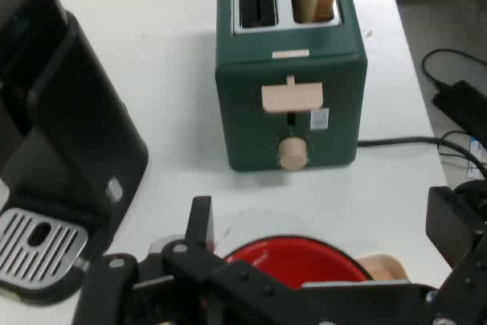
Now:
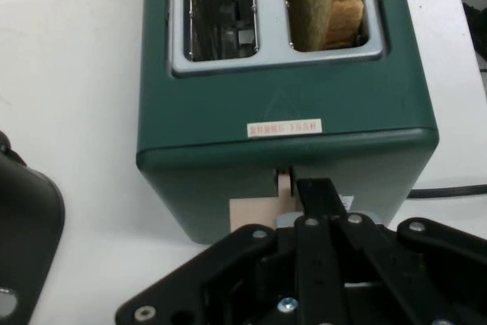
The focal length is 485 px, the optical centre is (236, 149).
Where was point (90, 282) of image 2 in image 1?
[167, 196]
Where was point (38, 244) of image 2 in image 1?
[138, 168]
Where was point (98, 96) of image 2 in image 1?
[171, 96]
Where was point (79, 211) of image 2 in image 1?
[159, 158]
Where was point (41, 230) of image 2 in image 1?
[140, 161]
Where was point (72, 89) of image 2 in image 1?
[154, 93]
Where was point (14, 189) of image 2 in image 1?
[131, 129]
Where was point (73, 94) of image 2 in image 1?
[155, 95]
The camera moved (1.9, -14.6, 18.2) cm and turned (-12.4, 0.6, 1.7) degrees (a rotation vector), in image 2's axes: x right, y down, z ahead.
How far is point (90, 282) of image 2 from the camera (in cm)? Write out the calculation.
In image 1: (167, 196)
Lens distortion: small
Without the rotation = (167, 196) rotated by (12.4, -0.6, -1.7) degrees = (162, 93)
Disparity in y = 93 - 282 = -189 px
Pixels from centre = 93 - 149 = -56 px
Depth = (focal length · move down - pixels from centre · move ahead) / disparity = (485 · (-14.6) - (-56) · 18.2) / (-189) = (-7081 - (-1019.2)) / (-189) = -6061.8 / (-189) = 32.1 cm
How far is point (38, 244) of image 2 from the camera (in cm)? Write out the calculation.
In image 1: (138, 168)
Lens distortion: small
Without the rotation = (138, 168) rotated by (12.4, -0.6, -1.7) degrees = (130, 65)
Disparity in y = 65 - 244 = -179 px
Pixels from centre = 65 - 149 = -84 px
Depth = (focal length · move down - pixels from centre · move ahead) / disparity = (485 · (-14.6) - (-84) · 18.2) / (-179) = (-7081 - (-1528.8)) / (-179) = -5552.2 / (-179) = 31.0 cm
